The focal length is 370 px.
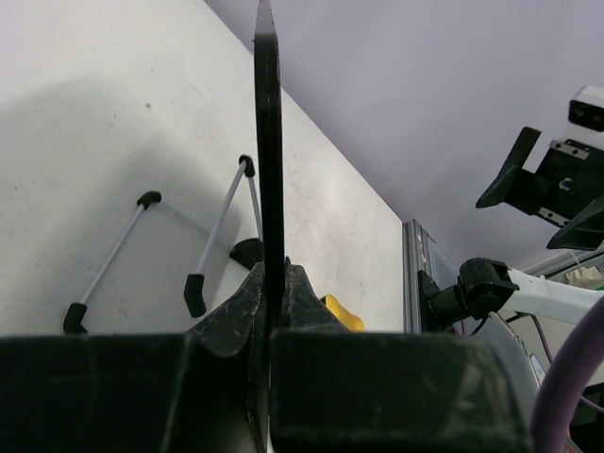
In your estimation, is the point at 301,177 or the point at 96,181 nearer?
the point at 96,181

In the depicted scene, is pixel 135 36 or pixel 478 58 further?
pixel 478 58

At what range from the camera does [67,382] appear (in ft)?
0.10

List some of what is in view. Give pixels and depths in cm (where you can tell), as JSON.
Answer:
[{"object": "stand", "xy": [213, 232]}, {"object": "whiteboard", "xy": [145, 274], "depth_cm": 30.6}, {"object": "eraser", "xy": [342, 314]}]

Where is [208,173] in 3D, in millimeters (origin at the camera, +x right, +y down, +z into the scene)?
(-103, -68, 440)

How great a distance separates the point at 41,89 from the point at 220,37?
42.5cm

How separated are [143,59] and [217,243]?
26.6 cm

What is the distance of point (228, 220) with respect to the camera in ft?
1.38

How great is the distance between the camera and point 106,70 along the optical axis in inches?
15.82

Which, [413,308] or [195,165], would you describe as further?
[413,308]

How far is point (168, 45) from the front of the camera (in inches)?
20.68

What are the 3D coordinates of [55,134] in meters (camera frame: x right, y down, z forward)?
(-0.205, -0.082, 0.313)

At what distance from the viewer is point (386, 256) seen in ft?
2.27

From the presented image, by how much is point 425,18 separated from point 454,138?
24.7 cm

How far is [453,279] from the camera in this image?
916 mm

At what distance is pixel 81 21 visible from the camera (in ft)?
1.36

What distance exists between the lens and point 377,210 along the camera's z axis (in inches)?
31.17

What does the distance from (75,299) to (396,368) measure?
27.8 centimetres
